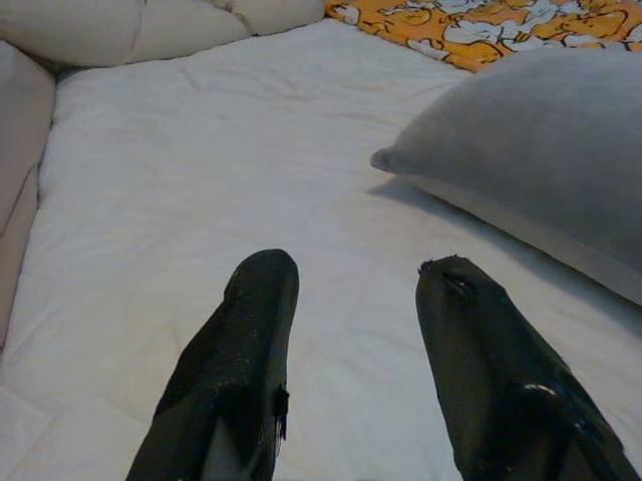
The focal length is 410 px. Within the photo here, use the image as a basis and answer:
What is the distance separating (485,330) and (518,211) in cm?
30.7

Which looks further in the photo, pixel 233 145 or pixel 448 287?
pixel 233 145

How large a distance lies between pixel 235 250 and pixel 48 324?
0.17 m

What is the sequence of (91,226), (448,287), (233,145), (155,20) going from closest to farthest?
(448,287) → (91,226) → (233,145) → (155,20)

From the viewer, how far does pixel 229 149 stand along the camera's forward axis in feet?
1.86

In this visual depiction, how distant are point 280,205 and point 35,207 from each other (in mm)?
296

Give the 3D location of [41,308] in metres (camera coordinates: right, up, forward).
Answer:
(-0.254, -0.058, 0.368)

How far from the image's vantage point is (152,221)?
45.2 centimetres

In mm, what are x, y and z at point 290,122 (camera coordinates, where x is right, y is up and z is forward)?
(-50, 183, 620)

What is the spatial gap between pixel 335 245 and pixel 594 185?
8.63 inches

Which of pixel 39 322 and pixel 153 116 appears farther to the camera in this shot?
pixel 153 116

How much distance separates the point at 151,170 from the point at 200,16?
1.818 ft

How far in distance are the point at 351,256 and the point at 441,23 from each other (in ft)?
2.51

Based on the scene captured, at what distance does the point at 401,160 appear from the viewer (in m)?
0.41

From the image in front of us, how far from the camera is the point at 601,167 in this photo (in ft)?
0.97

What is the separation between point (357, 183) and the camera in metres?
0.48

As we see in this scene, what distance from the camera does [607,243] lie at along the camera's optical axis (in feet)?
0.98

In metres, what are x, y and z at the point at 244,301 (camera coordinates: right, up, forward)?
(-0.014, -0.010, 0.073)

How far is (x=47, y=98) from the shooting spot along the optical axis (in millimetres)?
731

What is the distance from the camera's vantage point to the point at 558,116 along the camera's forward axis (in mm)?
316

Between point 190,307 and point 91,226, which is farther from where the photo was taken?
point 91,226

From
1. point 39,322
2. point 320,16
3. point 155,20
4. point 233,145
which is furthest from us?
point 320,16

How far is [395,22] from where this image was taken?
0.94 m
